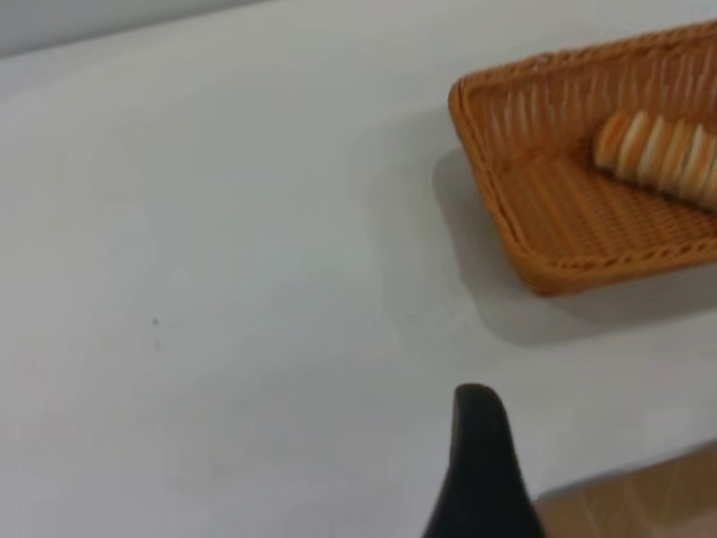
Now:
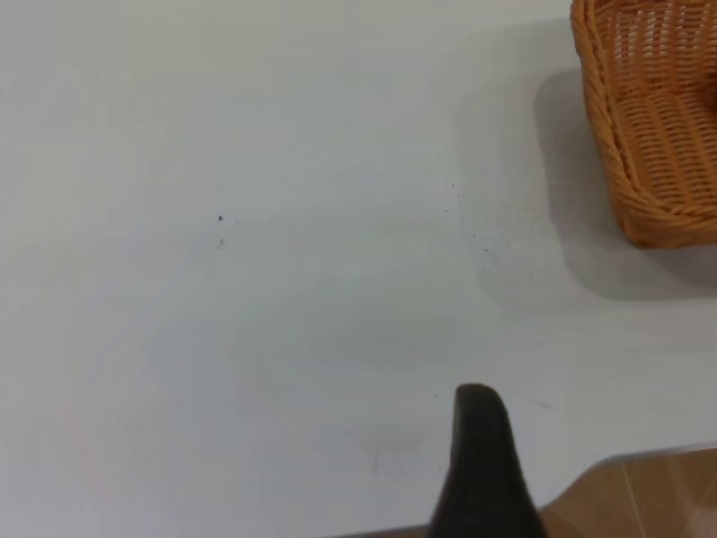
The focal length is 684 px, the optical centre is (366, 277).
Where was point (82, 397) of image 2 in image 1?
[41, 517]
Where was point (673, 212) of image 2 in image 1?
[560, 265]
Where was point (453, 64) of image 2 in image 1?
[356, 155]
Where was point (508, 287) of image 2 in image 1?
[433, 349]
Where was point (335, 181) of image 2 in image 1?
[263, 273]
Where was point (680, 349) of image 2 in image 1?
[592, 383]
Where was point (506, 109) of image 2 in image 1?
[410, 189]
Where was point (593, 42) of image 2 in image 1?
[471, 127]
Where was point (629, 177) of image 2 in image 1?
[517, 241]
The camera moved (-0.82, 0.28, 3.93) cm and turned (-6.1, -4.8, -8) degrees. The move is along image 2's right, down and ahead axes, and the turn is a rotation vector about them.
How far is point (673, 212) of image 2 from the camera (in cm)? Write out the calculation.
In image 1: (560, 265)
Lens distortion: small
Corrected for the turn = (560, 265) rotated by (6.1, 4.8, 8) degrees = (630, 223)
Shift in x = 630 - 673 = -43 px
Pixels from centre = 630 - 366 = 264 px
Depth = (focal length × move right - pixels from centre × move ahead) / shift = (684 × (-0.82) - 264 × 3.93) / (-43) = (-560.88 - 1037.52) / (-43) = -1598.4 / (-43) = 37.2 cm
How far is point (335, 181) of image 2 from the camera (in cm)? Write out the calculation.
In image 1: (263, 273)
Lens distortion: small
Corrected for the turn = (263, 273) rotated by (6.1, 4.8, 8) degrees = (327, 190)
Shift in y = 190 - 181 = 9 px, too small to triangulate
Depth ≈ 50.9 cm
